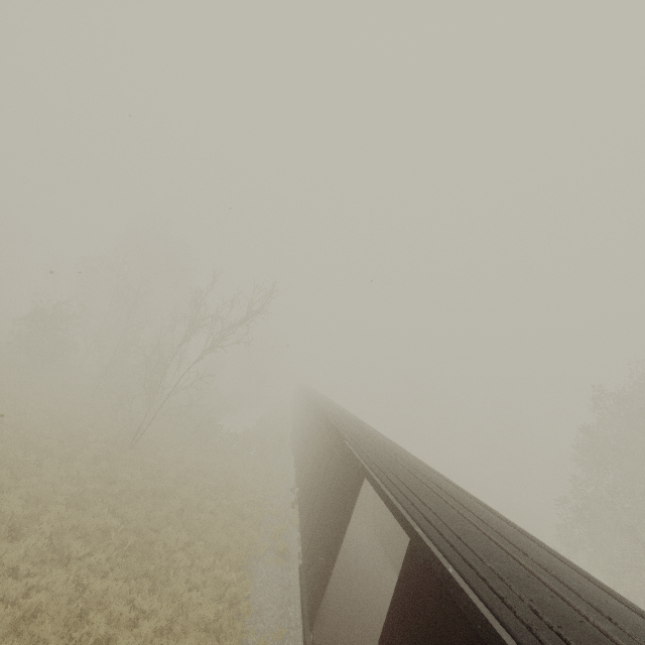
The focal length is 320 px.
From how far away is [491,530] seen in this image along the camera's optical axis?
15.8 ft

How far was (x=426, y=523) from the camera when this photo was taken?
15.0 feet

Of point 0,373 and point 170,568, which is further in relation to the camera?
point 0,373

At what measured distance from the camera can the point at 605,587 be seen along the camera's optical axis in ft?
13.9

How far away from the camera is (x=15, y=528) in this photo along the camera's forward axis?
8.57 meters

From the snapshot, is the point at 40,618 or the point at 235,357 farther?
the point at 235,357

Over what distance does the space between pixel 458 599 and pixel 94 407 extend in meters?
21.4

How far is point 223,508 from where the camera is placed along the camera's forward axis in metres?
14.0

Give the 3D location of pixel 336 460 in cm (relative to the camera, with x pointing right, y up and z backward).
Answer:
(43, -439, -1029)

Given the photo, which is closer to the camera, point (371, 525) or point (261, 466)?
point (371, 525)

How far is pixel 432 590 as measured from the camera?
147 inches

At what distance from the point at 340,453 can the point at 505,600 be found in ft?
24.2

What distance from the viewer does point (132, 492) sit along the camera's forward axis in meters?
12.2

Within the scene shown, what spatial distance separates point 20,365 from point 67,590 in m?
20.3

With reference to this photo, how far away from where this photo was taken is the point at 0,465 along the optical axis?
35.4 ft

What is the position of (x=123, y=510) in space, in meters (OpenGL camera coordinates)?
(-6.79, -6.42, -11.01)

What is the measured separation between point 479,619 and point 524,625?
14.3 inches

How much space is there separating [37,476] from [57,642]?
7126mm

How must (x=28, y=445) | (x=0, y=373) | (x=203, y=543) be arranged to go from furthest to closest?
(x=0, y=373) > (x=28, y=445) > (x=203, y=543)

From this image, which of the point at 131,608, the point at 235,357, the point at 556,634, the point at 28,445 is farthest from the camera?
the point at 235,357

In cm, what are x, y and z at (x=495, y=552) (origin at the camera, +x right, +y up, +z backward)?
(217, -290, -405)
